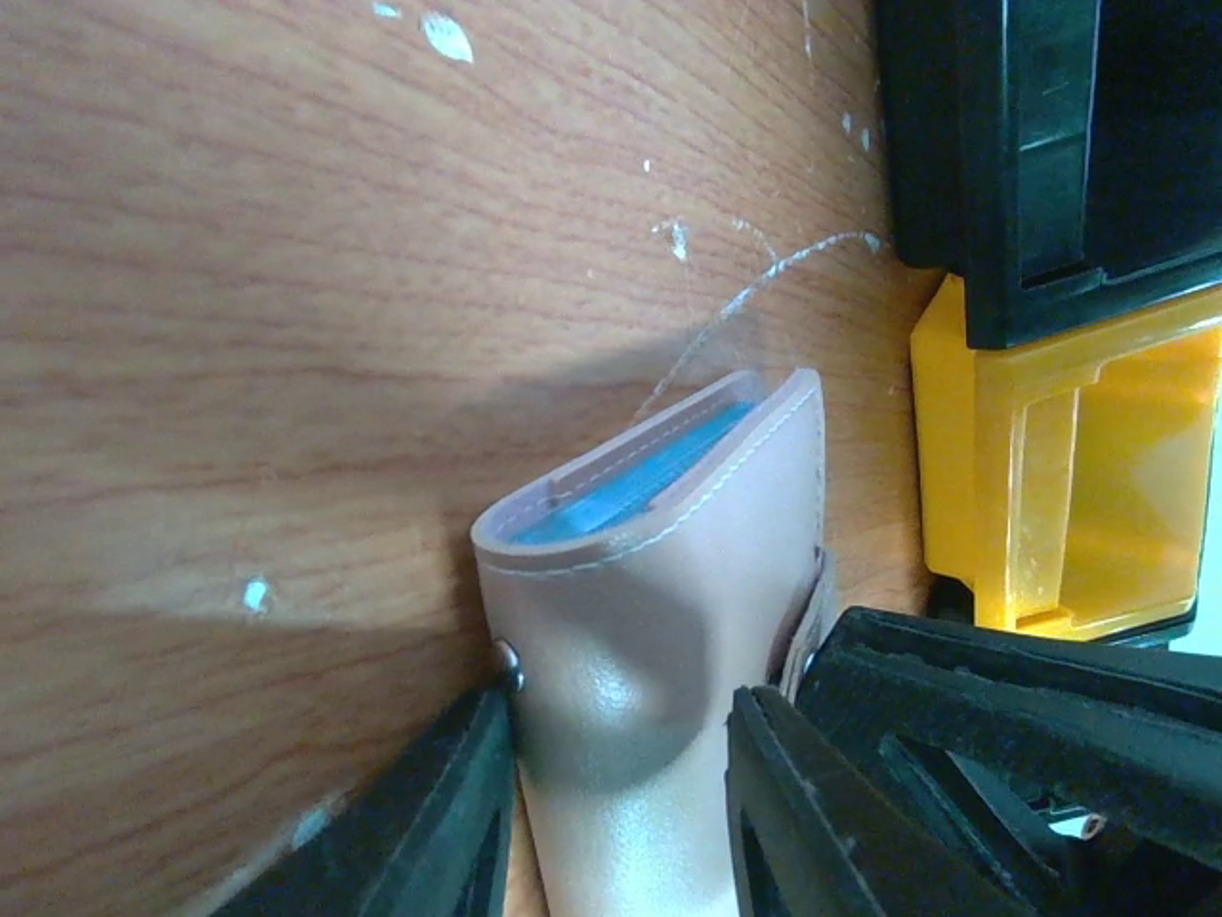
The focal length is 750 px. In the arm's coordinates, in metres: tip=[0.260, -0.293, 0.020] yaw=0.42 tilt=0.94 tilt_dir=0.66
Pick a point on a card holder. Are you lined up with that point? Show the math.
Card holder: at (655, 574)
Where the gripper would land if lowered vertically: (615, 734)
Error right in the image ≈ 0.002 m
Error up in the image ≈ 0.022 m
Image right, in the arm's axes = (cos(yaw), sin(yaw)) = (cos(0.42), sin(0.42)) = (0.913, 0.408)
Image up, in the arm's axes = (-sin(yaw), cos(yaw)) = (-0.408, 0.913)
Move = error right * image right + error up * image up = 0.002 * (0.913, 0.408) + 0.022 * (-0.408, 0.913) = (-0.007, 0.021) m
New position = tip + move = (0.260, -0.293) + (-0.007, 0.021) = (0.253, -0.272) m
Distance to move = sqrt((-0.007)^2 + 0.021^2) = 0.022 m
Lined up (within 0.02 m)? 0.022 >= 0.02, so no
